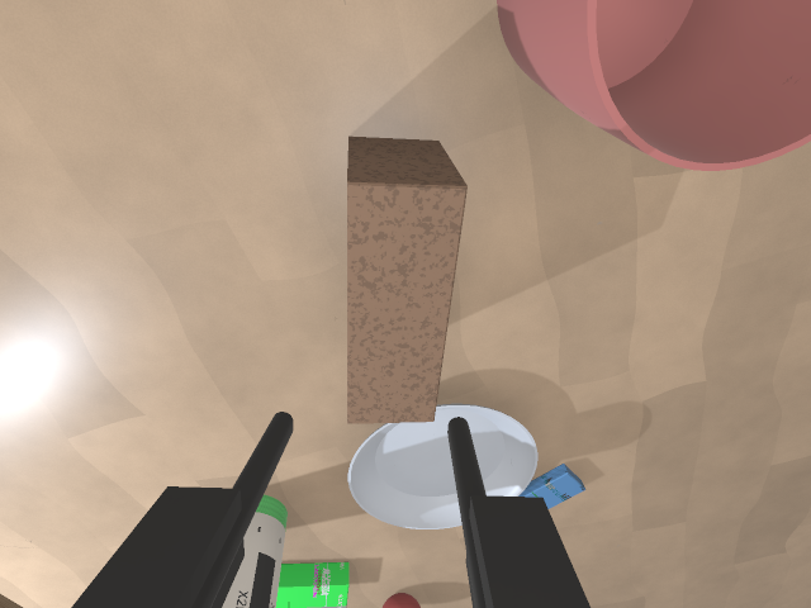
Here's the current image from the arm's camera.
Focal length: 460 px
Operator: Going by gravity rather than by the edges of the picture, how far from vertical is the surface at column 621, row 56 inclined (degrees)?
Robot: about 90°
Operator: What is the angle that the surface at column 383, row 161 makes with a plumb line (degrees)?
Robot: about 0°
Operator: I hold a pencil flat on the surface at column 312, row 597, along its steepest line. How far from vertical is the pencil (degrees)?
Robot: about 90°
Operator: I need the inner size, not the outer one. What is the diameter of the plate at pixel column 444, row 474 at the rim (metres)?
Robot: about 0.13 m
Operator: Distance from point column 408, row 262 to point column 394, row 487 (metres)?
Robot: about 0.24 m
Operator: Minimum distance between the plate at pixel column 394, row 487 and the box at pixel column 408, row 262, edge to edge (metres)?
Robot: about 0.04 m
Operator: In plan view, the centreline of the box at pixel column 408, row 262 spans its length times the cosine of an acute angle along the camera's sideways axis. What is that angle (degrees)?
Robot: about 86°
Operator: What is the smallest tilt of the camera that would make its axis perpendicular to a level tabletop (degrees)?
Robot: about 33°
